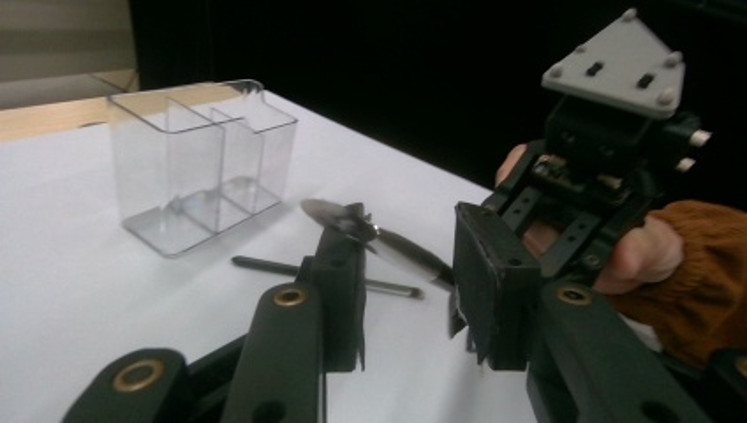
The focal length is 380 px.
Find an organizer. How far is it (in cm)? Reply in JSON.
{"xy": [203, 138], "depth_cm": 24.7}
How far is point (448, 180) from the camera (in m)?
0.53
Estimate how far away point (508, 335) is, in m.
0.07
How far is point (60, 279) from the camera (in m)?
0.24
